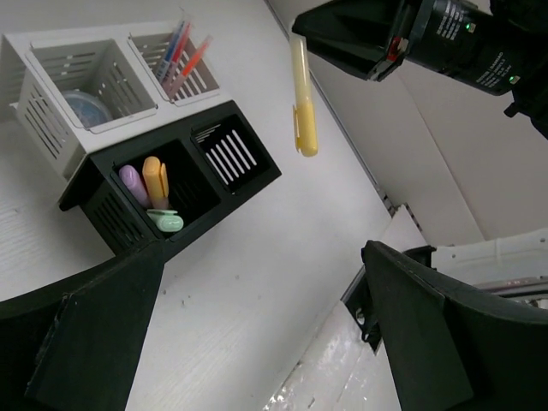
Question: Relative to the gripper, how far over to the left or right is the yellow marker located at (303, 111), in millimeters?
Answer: 29 mm to the right, more or less.

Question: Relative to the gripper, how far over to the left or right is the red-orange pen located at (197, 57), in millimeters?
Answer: 83 mm to the left, more or less.

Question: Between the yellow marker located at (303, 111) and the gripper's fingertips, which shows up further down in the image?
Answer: The gripper's fingertips are further down in the image.

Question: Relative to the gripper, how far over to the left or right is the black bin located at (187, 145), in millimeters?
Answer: 82 mm to the left, more or less.

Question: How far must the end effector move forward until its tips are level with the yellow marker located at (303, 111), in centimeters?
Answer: 15.8 cm or so.

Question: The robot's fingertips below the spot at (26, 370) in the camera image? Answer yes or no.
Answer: No.

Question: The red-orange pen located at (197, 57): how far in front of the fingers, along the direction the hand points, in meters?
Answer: Roughly 0.291 m ahead of the tips.

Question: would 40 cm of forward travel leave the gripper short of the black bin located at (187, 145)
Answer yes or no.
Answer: no

